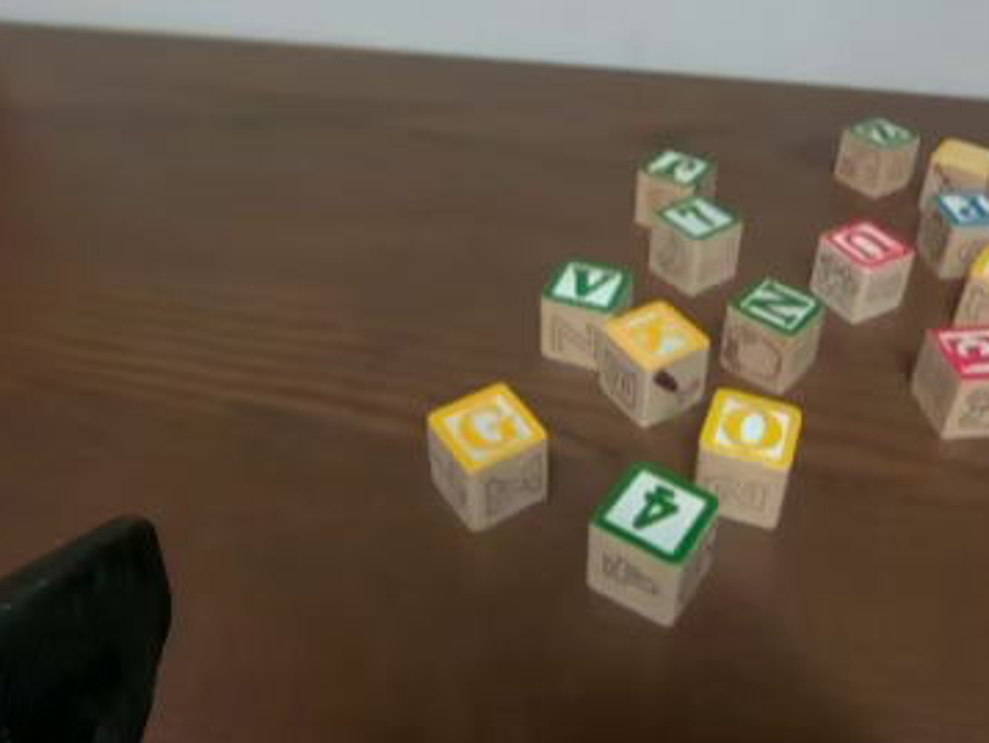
[request] gripper aperture needed for the wooden block at (741,454) (inches)?
[reply] 1.1 inches
[request] What depth would a depth sensor at the camera report for the wooden block at (741,454) (inches)?
[reply] 11.3 inches
[request] how long is the wooden block at (741,454) actually, not in the image
Give it in inches.
[reply] 1.6 inches
